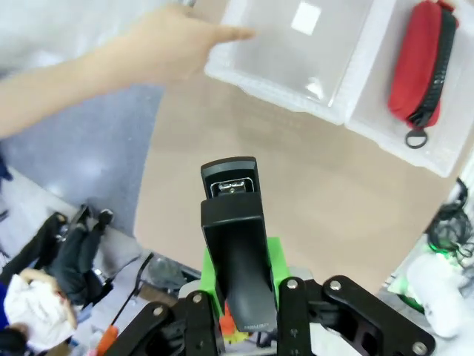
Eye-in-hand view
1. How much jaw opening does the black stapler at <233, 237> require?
2.6 centimeters
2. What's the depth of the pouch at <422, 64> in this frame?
29.1 centimeters
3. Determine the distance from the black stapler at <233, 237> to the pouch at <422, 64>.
38.2 centimeters
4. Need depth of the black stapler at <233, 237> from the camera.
11.2 centimeters
